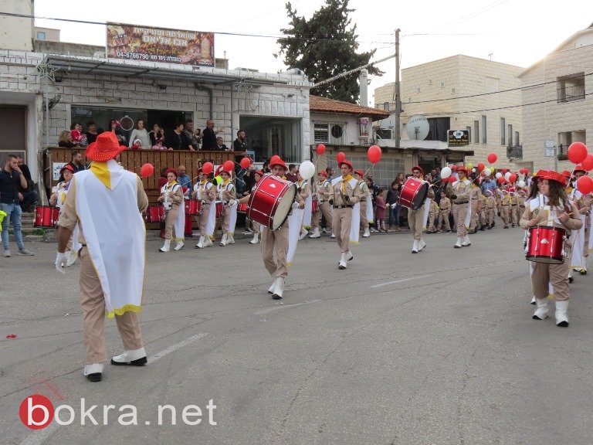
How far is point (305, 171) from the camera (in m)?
11.95
